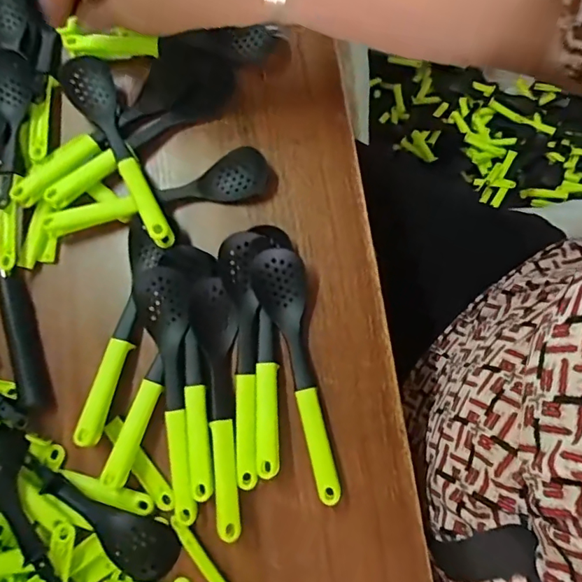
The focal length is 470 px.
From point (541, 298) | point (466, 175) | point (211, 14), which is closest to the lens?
point (211, 14)

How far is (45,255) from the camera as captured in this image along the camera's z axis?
0.374 meters

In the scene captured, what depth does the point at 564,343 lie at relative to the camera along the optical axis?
0.230 meters

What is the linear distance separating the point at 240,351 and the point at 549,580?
217 millimetres

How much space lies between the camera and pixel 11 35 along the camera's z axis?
0.404 metres

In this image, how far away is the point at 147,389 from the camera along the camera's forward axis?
33.8 centimetres

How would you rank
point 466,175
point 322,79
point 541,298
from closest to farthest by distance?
1. point 541,298
2. point 322,79
3. point 466,175

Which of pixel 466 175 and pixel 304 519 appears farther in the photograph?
pixel 466 175

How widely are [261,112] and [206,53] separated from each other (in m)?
0.068

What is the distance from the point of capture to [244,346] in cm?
33.9

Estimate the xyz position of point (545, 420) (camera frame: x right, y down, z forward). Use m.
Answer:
(0.124, 0.063, 0.231)

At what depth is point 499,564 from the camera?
0.268 metres

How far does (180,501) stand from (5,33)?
40.8 centimetres

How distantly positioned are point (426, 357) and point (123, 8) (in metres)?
0.380

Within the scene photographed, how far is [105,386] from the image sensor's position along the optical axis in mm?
343

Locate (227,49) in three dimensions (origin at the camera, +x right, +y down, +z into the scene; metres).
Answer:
(-0.053, -0.201, 0.393)

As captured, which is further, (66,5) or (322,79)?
(322,79)

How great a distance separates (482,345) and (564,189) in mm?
802

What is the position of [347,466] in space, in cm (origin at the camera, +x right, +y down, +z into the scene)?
(3.9, 12.1, 32.6)

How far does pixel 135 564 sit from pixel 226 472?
0.293 feet

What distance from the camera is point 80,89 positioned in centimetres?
38.6

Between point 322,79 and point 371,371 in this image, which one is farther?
point 322,79

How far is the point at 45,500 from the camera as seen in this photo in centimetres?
33.1
